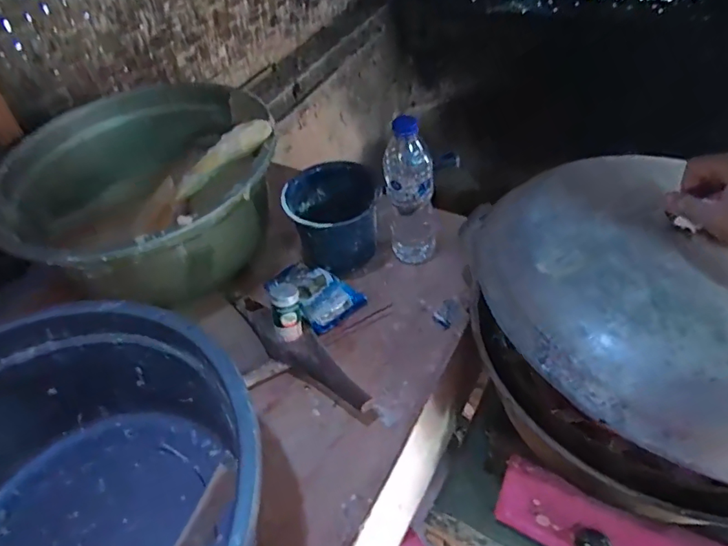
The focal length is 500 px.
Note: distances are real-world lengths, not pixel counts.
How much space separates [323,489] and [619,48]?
66.51 inches

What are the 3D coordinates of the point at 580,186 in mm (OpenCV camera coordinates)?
(250, -100, 575)

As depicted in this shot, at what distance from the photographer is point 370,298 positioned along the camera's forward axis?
72.3 cm

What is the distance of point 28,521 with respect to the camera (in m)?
0.558

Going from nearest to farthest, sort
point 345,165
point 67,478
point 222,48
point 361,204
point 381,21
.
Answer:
1. point 67,478
2. point 345,165
3. point 361,204
4. point 222,48
5. point 381,21

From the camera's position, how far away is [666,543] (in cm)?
65.5

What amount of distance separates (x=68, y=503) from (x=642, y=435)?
1.989 ft

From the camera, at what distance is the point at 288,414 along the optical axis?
0.627 metres

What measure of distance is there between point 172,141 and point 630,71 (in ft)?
4.854

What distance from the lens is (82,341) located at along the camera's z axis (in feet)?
1.794

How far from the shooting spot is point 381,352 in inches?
26.02

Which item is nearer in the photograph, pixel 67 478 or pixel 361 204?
pixel 67 478

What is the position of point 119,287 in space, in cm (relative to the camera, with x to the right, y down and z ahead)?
(-38.1, 2.2, 76.6)

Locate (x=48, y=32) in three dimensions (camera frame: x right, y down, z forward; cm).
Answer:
(-56.8, -43.2, 87.6)

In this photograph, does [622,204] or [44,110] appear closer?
[622,204]

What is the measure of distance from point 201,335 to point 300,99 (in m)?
1.115

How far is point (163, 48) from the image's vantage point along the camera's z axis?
1081mm

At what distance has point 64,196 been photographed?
0.823 m

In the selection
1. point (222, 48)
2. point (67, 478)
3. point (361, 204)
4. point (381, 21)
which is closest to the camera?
point (67, 478)

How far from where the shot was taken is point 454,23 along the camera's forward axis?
5.735 ft

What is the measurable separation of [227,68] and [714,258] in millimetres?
1215

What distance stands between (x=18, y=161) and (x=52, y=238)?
12.9cm

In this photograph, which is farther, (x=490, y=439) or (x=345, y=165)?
(x=490, y=439)
